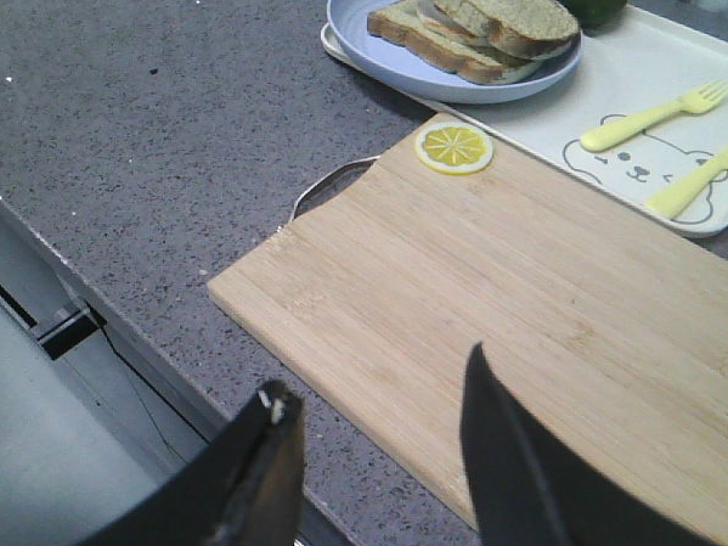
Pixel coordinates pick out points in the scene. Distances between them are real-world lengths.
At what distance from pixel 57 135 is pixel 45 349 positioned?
0.259 meters

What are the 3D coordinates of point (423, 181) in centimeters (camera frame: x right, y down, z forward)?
(4.2, -6.5, 42.3)

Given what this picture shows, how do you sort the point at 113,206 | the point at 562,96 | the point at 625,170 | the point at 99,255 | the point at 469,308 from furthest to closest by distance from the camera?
the point at 562,96 > the point at 625,170 > the point at 113,206 > the point at 99,255 > the point at 469,308

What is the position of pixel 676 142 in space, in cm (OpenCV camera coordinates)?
(25.0, -10.4, 47.9)

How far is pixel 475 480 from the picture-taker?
0.106 m

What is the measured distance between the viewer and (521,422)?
0.094 metres

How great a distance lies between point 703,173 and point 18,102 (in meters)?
0.542

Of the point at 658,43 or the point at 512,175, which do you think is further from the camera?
the point at 658,43

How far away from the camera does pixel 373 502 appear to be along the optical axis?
30.2 cm

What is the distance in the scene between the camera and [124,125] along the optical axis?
1.558 ft

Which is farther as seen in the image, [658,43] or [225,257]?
[658,43]

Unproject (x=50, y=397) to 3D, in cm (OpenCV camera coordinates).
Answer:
(-65.1, 25.7, 126.6)

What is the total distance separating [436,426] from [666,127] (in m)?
0.341

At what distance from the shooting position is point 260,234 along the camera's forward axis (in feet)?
1.346

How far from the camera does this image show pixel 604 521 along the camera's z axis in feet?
0.226

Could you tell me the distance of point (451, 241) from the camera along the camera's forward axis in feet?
1.275

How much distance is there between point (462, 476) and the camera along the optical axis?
0.295 m

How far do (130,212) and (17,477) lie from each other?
0.988 meters

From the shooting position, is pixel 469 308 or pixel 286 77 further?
pixel 286 77

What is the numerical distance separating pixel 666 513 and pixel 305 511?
0.174m

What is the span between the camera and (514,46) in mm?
470

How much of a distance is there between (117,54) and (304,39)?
0.555 ft

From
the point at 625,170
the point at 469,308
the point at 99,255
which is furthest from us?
the point at 625,170
